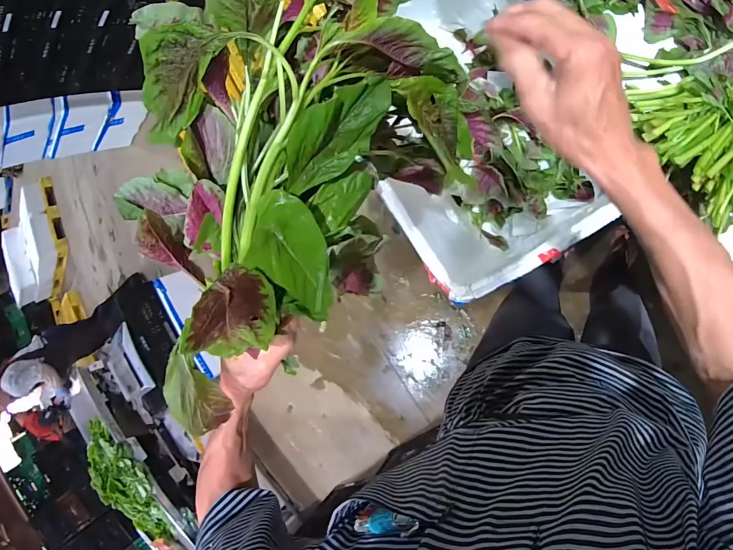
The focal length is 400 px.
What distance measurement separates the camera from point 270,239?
0.231 m

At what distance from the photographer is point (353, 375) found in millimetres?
1736

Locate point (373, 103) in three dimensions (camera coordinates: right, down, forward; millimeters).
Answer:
(2, -121, 262)

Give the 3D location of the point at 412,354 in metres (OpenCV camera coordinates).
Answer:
(0.180, 0.315, 1.540)

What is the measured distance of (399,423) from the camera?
1.716 meters

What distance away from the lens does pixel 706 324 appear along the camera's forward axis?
195 millimetres

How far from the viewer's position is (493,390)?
1.320 ft

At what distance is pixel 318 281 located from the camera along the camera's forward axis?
0.809ft

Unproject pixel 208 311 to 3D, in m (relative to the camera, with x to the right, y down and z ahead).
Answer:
(-0.098, 0.022, 0.230)

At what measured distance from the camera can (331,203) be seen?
10.86 inches

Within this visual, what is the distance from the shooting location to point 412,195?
2.606 ft

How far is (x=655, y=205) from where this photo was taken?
0.193 meters

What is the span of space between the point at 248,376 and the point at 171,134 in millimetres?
231

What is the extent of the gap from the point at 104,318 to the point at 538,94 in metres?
2.463

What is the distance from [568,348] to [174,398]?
1.308 feet

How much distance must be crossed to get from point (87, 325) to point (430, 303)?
99.46 inches

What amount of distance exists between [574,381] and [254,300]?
32.0 centimetres
